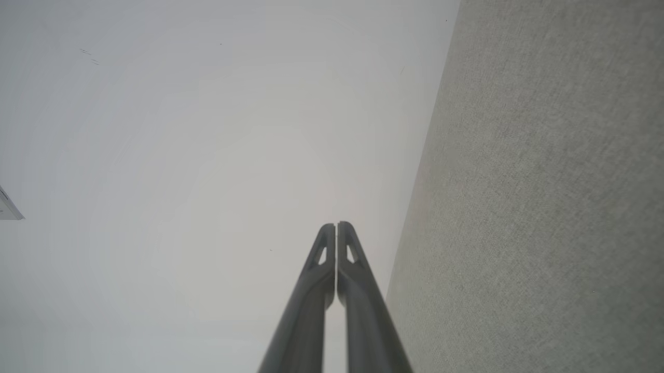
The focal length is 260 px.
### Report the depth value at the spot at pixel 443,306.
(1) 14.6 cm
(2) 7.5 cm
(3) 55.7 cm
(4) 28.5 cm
4

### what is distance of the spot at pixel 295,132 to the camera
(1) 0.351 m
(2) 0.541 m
2

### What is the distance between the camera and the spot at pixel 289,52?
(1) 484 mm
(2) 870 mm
1

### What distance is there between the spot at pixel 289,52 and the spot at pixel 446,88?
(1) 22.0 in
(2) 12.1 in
2

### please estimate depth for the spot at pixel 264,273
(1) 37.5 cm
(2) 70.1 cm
2

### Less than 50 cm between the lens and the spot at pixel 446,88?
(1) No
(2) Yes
2

